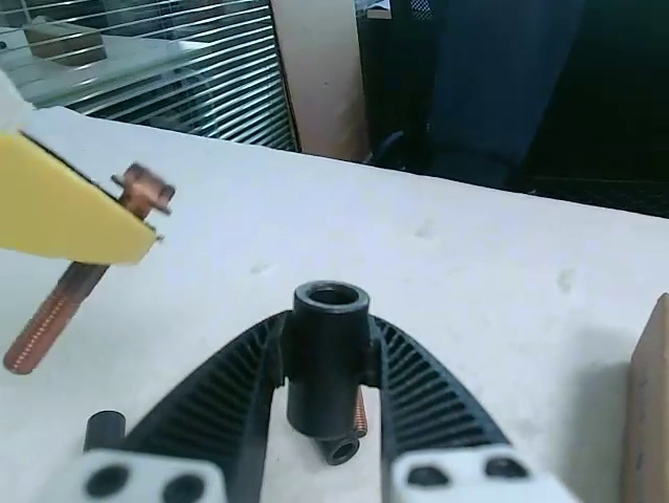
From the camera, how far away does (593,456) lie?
226mm

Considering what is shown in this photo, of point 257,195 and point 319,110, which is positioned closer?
point 257,195

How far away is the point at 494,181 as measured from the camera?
60.0 cm

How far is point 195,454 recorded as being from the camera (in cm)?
8.2

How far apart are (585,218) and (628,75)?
24.5 cm

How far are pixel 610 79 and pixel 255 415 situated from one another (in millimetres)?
589

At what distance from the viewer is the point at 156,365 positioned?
278 mm

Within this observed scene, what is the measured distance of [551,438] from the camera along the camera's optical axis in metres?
0.234

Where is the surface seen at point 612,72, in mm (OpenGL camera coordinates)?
(311, 199, -524)

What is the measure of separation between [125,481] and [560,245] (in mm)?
358

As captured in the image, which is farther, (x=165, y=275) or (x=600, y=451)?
(x=165, y=275)

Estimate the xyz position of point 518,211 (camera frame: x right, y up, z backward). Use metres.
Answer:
(0.158, 0.035, -0.403)

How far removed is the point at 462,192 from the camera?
433 mm

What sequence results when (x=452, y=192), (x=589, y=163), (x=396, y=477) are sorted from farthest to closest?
(x=589, y=163)
(x=452, y=192)
(x=396, y=477)

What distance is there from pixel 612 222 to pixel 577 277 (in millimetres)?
90

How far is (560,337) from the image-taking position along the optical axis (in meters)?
0.287

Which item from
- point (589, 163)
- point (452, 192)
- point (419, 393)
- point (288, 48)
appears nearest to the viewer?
point (419, 393)

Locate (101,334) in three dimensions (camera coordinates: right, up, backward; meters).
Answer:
(-0.146, -0.052, -0.299)

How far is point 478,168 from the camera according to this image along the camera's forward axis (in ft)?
1.964

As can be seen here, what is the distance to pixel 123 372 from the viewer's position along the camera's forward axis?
0.274 m

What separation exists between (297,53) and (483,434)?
1.585 meters

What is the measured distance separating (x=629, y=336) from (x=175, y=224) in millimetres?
343

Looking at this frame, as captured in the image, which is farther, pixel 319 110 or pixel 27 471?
pixel 319 110
